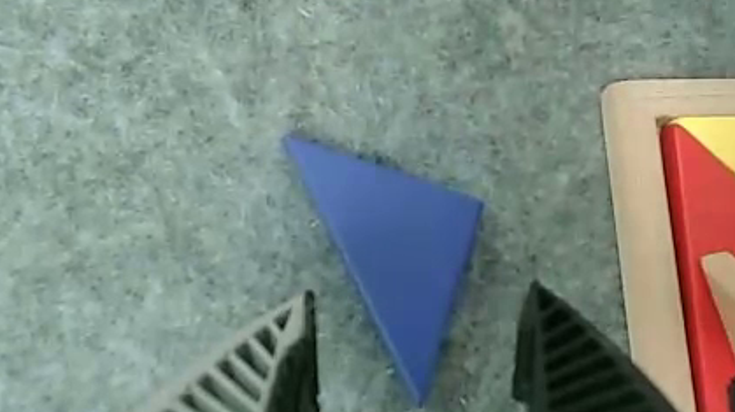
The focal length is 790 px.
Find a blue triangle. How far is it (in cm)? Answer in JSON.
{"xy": [395, 249], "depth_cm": 17.5}
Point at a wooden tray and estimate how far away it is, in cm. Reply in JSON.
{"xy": [634, 214], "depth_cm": 18.9}
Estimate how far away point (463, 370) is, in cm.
18.1
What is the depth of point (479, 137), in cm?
19.5
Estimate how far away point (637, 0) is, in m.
0.210
